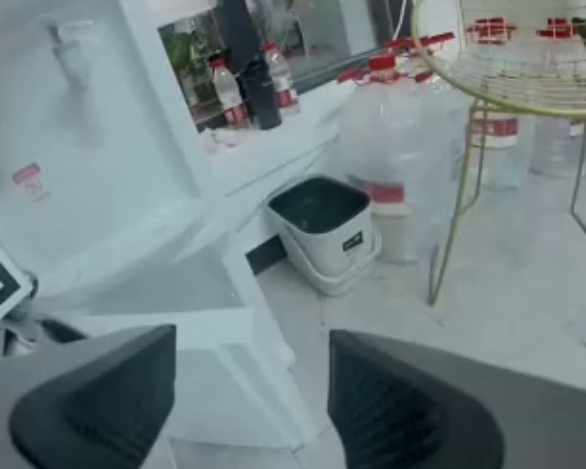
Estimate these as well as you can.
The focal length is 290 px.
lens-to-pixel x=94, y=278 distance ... 11.1 inches
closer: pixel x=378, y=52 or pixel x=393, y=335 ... pixel x=393, y=335
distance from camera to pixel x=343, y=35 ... 46.0 inches
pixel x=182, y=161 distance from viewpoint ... 12.7 inches
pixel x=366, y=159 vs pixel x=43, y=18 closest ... pixel x=43, y=18
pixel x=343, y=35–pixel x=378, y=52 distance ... 7.6 inches
